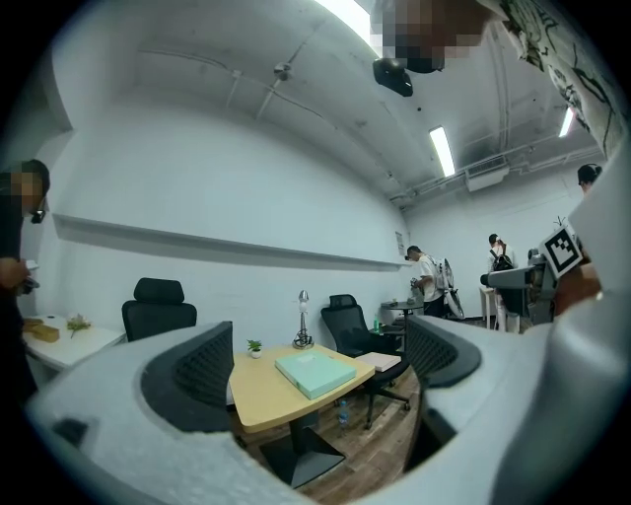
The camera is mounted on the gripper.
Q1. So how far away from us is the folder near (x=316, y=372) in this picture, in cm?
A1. 51.0 centimeters.

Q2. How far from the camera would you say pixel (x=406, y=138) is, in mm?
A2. 1866 millimeters.

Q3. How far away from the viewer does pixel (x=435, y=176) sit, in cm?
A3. 251.6 centimeters.

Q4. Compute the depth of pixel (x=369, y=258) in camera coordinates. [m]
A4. 2.137 meters.

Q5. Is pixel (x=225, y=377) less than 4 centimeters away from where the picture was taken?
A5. No.

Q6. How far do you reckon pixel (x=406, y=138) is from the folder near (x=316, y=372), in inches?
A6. 120.1 inches.

